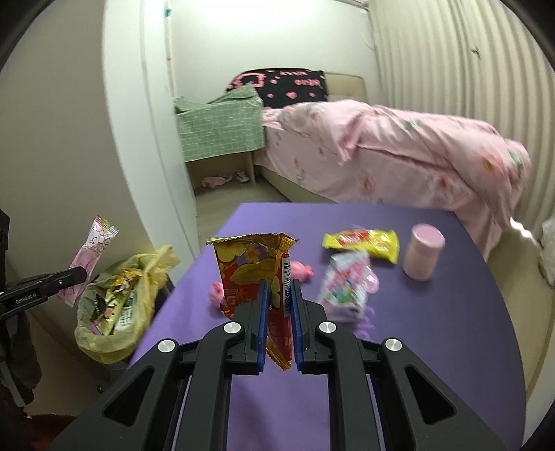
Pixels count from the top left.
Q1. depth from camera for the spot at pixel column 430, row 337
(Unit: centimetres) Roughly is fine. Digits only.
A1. 19

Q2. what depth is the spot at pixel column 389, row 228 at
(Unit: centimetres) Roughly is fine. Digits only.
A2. 38

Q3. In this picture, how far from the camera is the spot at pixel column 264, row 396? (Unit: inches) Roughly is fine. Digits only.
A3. 7

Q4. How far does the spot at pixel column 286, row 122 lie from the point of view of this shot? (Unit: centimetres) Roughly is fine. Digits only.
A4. 107

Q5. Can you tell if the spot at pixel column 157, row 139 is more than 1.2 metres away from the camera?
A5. no

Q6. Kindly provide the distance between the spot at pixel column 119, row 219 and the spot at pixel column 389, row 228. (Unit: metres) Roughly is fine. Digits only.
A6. 0.54

